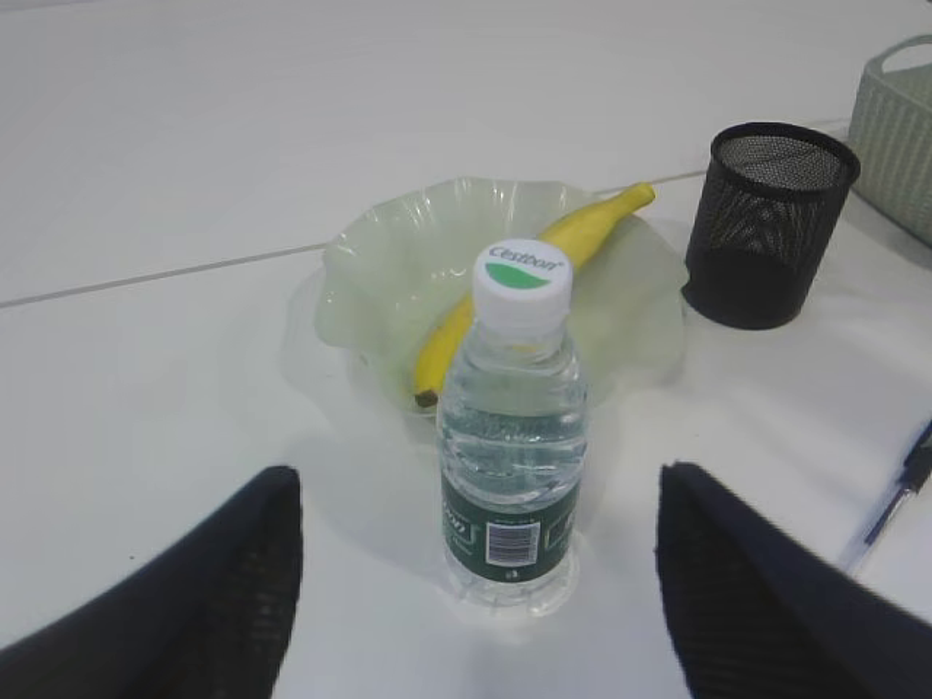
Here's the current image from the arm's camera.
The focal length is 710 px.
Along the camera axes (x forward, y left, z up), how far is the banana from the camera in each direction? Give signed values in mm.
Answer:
(447, -73, 60)
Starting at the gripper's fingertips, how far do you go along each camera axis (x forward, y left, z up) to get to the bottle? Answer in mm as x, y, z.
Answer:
(126, -14, 6)
